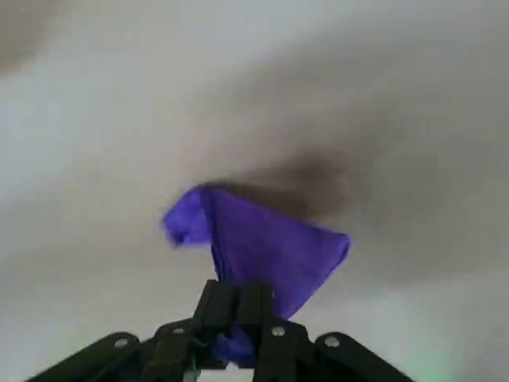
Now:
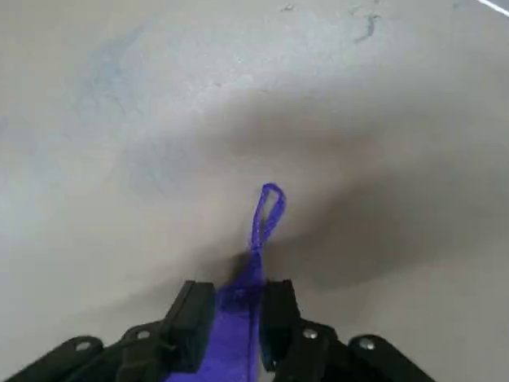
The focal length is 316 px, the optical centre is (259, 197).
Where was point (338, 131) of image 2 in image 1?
out of view
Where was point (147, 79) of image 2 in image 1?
out of view
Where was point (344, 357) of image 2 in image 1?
on the gripper
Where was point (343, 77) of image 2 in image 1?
out of view
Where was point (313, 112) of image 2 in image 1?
out of view
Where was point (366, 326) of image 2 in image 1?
out of view
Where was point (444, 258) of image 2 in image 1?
out of view
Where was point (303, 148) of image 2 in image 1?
out of view
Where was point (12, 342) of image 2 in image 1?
[239, 60]
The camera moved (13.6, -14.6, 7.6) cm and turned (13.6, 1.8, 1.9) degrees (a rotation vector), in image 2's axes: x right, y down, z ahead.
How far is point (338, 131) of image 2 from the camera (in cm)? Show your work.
Match in image 1: out of view, so can't triangulate
Depth ≈ 15.2 cm
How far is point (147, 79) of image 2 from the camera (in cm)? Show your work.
Match in image 1: out of view, so can't triangulate
Depth ≈ 15.4 cm
